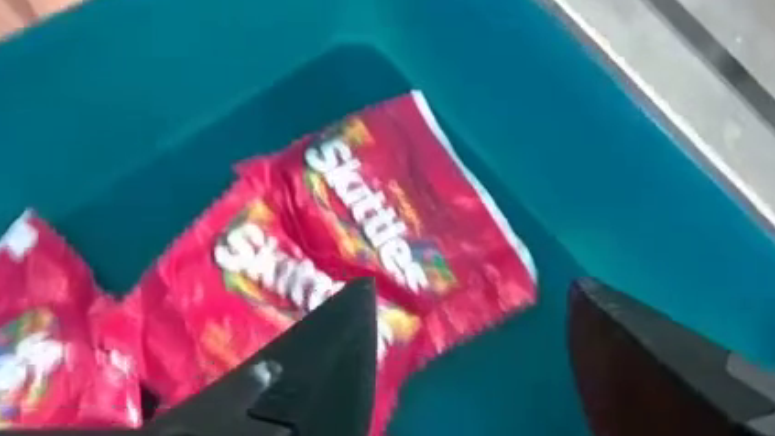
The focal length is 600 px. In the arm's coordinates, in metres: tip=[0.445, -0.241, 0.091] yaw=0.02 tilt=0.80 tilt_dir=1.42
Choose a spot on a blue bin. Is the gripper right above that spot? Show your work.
Blue bin: at (347, 2)
Going straight down, the gripper lands at: (416, 382)
Error right in the picture ≈ -0.032 m
Error up in the picture ≈ 0.125 m
Picture right, in the arm's axes = (cos(yaw), sin(yaw)) = (cos(0.02), sin(0.02)) = (1.000, 0.020)
Picture up, in the arm's axes = (-sin(yaw), cos(yaw)) = (-0.020, 1.000)
Move = error right * picture right + error up * picture up = -0.032 * (1.000, 0.020) + 0.125 * (-0.020, 1.000) = (-0.035, 0.124) m
Goal = tip + move = (0.445, -0.241) + (-0.035, 0.124) = (0.410, -0.117) m
Length of the move = sqrt((-0.035)^2 + 0.124^2) = 0.129 m
Lined up (within 0.02 m)? 0.129 >= 0.02, so no
